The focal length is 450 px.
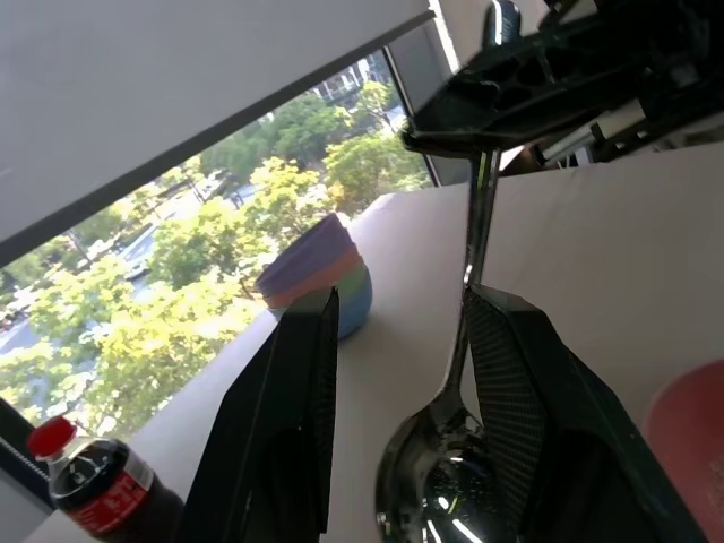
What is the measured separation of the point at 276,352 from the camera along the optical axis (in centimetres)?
7.2

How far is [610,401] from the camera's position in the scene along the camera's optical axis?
0.063 metres

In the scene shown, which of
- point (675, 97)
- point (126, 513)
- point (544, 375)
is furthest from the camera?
point (126, 513)

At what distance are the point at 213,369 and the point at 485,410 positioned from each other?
0.645m

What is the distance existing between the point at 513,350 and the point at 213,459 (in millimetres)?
48

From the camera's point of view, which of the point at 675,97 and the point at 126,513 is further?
the point at 126,513

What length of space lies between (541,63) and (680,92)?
3.5 cm

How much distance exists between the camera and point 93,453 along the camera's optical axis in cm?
34.7

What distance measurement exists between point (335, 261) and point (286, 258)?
0.055 m

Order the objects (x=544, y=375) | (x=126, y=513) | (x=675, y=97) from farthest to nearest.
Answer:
1. (x=126, y=513)
2. (x=675, y=97)
3. (x=544, y=375)

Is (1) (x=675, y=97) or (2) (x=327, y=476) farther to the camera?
(1) (x=675, y=97)

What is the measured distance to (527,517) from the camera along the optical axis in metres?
0.068

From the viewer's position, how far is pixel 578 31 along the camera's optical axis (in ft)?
0.398

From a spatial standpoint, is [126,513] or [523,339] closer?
[523,339]

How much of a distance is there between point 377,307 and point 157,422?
13.69 inches

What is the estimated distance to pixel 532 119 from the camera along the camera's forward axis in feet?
0.367

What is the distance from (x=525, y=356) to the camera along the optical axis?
0.069 meters

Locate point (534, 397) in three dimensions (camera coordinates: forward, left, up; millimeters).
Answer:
(64, -24, -18)

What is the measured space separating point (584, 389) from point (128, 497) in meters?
0.372

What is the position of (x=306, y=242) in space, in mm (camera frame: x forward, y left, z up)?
(493, 64, 34)

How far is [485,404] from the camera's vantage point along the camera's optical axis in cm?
8.8

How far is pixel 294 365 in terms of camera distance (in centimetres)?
6.8

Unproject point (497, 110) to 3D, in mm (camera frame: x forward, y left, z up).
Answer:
(112, -33, 41)
